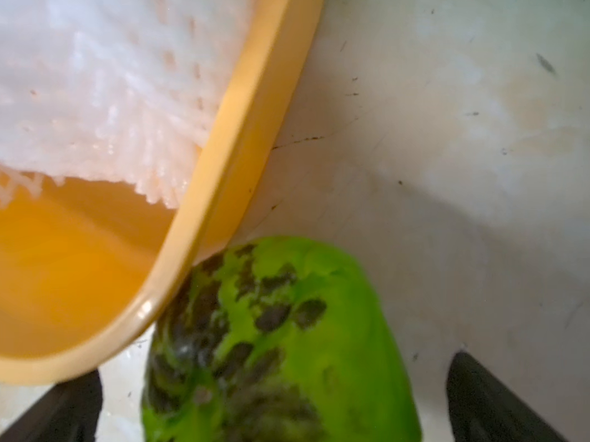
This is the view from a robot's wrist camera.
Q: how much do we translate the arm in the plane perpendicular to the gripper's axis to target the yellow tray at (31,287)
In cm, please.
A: Left 7.1 centimetres and up 1.0 centimetres.
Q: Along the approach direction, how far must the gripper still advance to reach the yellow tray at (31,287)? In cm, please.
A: Roughly 2.2 centimetres.
